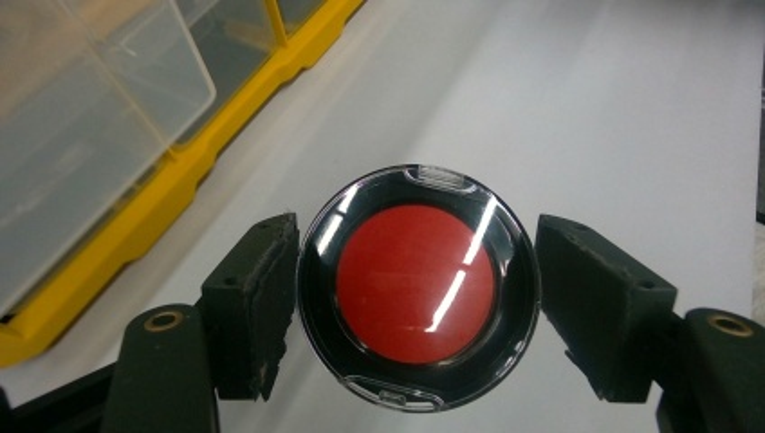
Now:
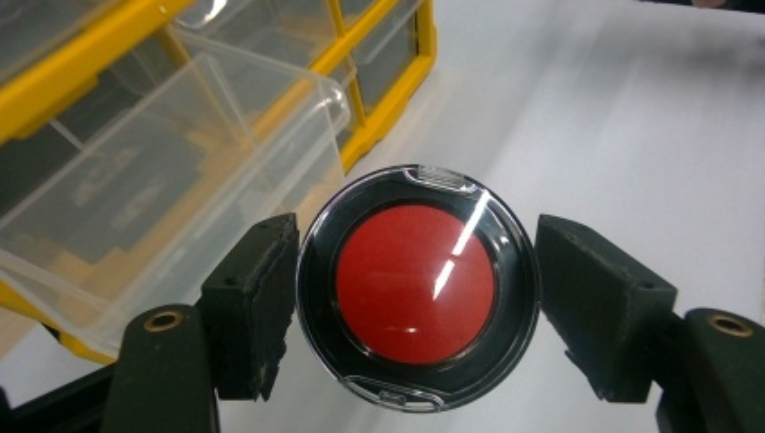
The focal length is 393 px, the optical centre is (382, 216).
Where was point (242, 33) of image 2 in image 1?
out of view
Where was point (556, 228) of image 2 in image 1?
on the gripper
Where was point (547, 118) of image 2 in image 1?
[508, 50]
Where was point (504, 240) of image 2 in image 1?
moved
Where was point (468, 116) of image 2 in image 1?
[416, 45]
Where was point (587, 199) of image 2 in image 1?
[552, 141]
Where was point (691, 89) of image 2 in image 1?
[669, 24]
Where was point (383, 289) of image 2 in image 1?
moved
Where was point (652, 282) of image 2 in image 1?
on the gripper
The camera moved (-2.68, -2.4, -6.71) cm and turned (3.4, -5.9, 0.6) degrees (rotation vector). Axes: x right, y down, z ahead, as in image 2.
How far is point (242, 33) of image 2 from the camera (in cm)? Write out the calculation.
In image 1: out of view, so can't triangulate
Depth ≈ 22.5 cm
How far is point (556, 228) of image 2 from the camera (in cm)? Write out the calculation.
In image 1: it moves with the camera, so can't triangulate
Depth ≈ 8.8 cm
